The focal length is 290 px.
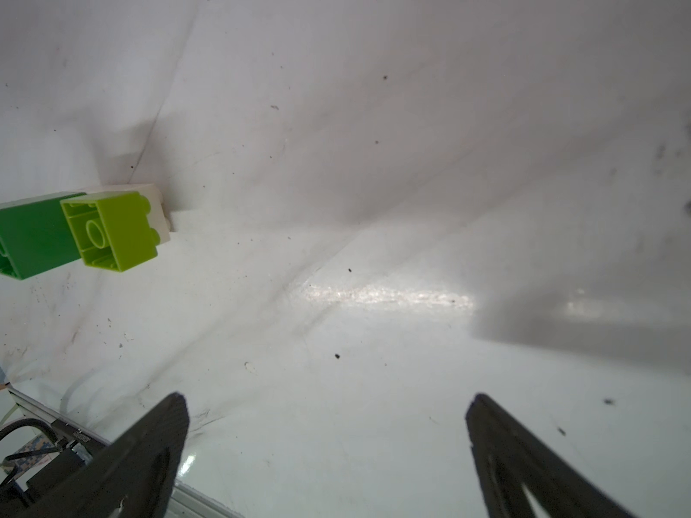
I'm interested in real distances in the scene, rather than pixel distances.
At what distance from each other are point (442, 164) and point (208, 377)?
205 millimetres

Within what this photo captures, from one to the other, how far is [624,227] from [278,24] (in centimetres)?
12.6

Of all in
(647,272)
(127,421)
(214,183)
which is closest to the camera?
(647,272)

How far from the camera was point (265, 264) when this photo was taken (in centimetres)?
14.5

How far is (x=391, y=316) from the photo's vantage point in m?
0.13

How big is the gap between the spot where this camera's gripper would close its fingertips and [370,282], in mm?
51

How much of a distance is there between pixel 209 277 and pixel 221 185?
0.06 m

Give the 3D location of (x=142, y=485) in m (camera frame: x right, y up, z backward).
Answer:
(-0.056, -0.058, -0.078)

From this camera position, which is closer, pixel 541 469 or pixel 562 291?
pixel 541 469

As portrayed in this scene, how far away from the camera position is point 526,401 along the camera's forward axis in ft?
0.40

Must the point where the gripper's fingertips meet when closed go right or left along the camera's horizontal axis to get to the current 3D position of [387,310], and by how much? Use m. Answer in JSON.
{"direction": "right", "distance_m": 0.024}

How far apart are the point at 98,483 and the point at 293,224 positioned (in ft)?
0.32

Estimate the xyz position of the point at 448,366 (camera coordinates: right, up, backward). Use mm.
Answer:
(43, -42, -128)

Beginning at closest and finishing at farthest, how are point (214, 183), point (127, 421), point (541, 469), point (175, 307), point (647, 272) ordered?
1. point (541, 469)
2. point (647, 272)
3. point (214, 183)
4. point (175, 307)
5. point (127, 421)

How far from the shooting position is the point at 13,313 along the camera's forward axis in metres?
0.35

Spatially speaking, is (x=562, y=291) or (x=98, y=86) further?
(x=98, y=86)

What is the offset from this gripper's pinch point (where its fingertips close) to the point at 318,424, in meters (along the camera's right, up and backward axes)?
(-0.011, -0.046, -0.081)

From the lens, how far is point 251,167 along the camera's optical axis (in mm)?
127

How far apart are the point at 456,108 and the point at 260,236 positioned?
0.316 feet

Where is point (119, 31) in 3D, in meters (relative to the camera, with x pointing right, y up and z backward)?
(-0.107, 0.100, -0.126)

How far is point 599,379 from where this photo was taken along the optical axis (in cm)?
10.8

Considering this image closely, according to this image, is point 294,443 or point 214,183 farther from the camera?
point 294,443

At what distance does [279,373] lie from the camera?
0.568ft

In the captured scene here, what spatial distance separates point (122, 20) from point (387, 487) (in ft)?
0.86

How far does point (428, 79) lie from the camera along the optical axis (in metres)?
0.09

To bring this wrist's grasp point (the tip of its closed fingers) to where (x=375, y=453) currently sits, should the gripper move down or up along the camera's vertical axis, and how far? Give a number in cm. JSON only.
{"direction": "down", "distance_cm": 5.4}

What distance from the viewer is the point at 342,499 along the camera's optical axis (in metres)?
0.20
